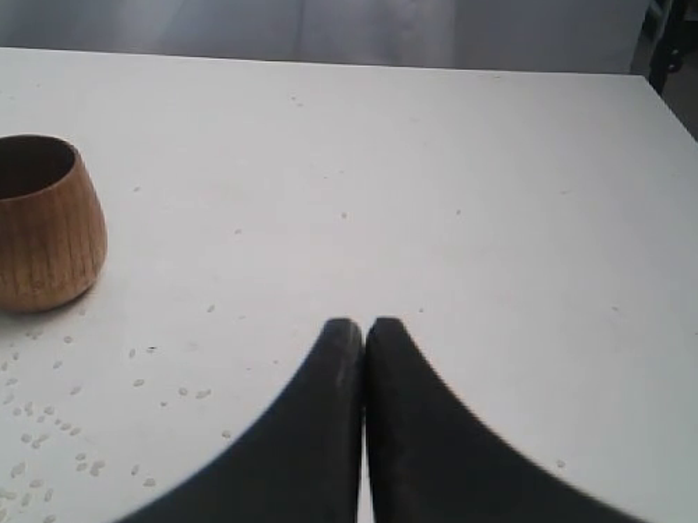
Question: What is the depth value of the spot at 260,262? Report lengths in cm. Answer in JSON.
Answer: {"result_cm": 41.4}

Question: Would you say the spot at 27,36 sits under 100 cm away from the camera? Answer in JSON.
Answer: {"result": true}

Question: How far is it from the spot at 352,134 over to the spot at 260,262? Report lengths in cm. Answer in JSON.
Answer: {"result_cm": 17.4}

